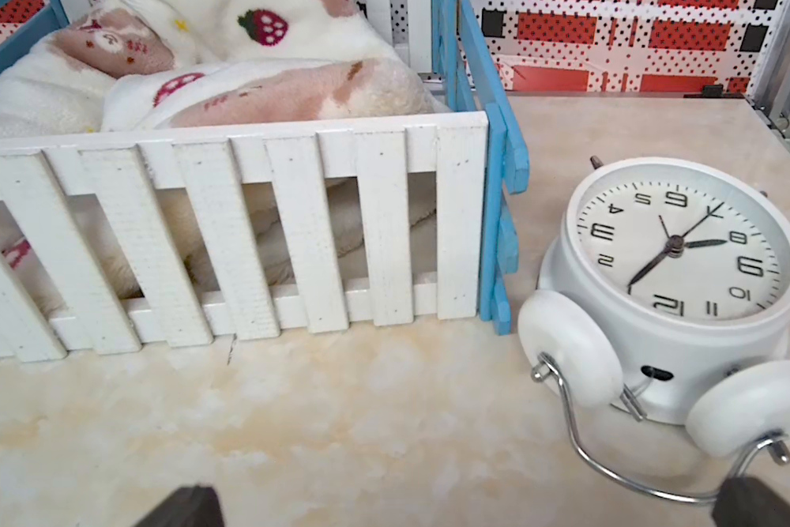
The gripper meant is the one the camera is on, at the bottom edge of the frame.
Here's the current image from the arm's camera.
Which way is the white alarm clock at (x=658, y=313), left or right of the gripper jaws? right
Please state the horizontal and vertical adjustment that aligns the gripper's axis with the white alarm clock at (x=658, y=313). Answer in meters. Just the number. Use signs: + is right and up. 0.075, -0.032
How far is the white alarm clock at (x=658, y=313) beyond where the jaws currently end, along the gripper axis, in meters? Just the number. 0.106
